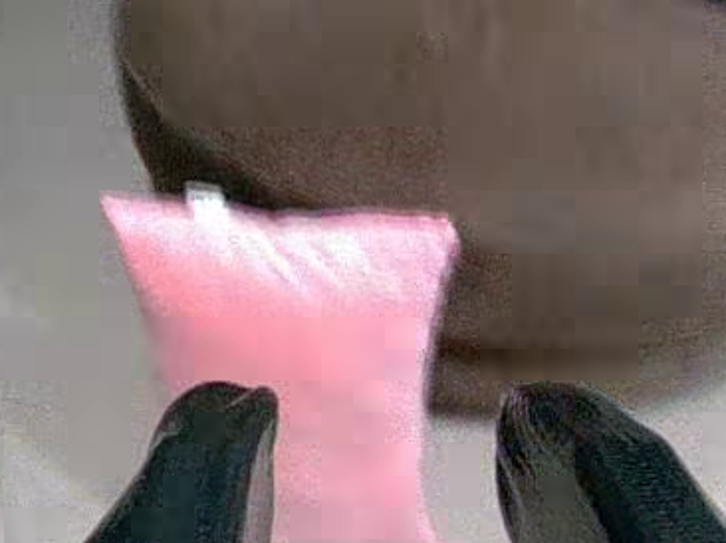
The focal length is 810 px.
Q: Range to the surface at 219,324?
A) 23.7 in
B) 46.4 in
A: A)
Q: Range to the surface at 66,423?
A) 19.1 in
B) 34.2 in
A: B)
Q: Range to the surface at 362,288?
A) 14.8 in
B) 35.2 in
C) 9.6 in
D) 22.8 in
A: D)
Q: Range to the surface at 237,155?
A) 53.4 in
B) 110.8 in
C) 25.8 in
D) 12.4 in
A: C)
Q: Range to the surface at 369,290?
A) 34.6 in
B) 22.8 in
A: B)
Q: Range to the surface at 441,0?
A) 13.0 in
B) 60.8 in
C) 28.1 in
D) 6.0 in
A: C)
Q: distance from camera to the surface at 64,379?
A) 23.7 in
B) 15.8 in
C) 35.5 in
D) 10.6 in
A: C)
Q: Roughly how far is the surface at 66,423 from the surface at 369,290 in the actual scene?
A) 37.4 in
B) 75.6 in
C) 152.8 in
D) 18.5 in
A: D)
